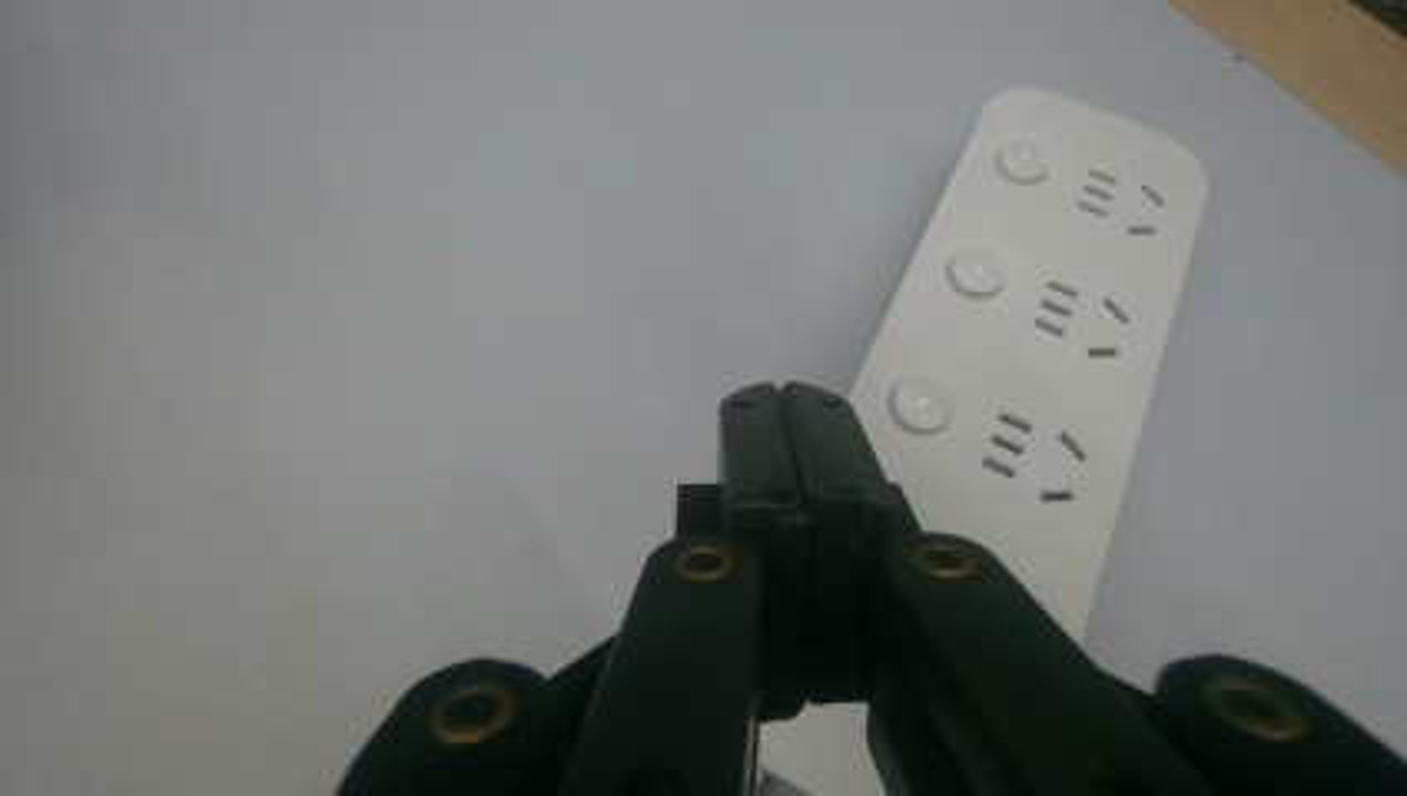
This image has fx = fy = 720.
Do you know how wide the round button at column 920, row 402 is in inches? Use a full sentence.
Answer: A gripper closing on the round button at column 920, row 402 needs an opening of about 0.6 in.
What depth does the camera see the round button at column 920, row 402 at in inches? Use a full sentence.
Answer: The camera's distance to the round button at column 920, row 402 comes out to 6.7 in.
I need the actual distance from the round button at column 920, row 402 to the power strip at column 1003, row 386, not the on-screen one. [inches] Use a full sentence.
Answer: The round button at column 920, row 402 and the power strip at column 1003, row 386 are 0.9 in apart.
